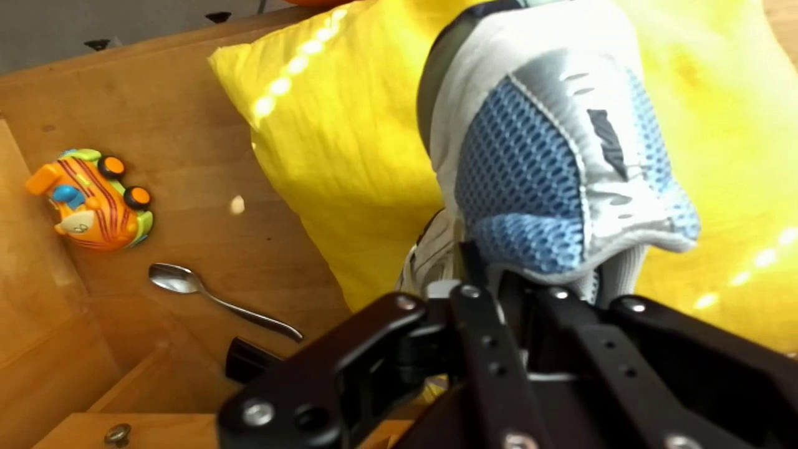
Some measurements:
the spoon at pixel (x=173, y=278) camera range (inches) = 22.4
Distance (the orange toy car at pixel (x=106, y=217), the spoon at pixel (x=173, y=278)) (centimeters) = 10.7
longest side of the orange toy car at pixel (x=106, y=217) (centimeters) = 11.9
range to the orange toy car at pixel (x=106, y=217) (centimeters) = 50.3
